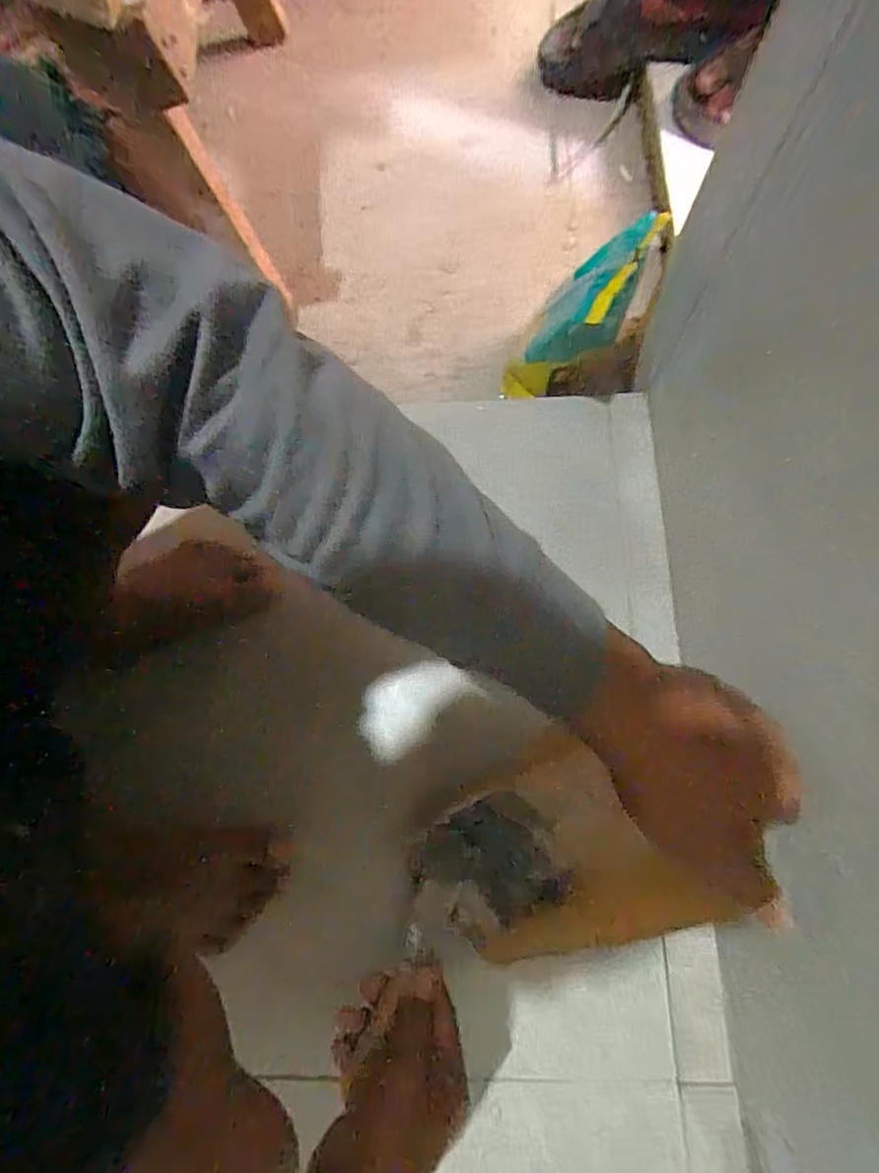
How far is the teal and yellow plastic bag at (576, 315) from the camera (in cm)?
54.4
